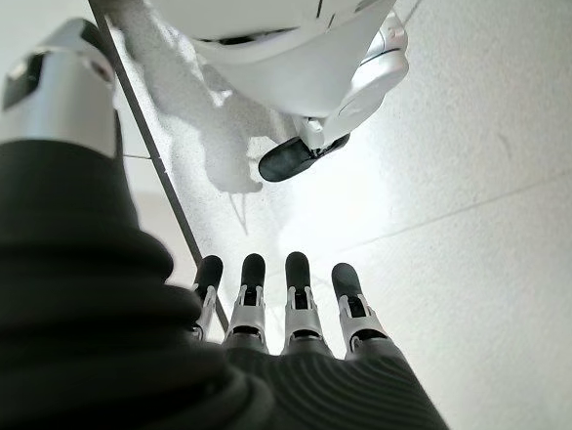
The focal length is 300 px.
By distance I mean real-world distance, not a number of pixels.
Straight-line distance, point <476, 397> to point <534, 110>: 0.56 m.
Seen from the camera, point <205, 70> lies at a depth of 0.59 m.
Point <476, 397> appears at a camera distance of 0.65 m.
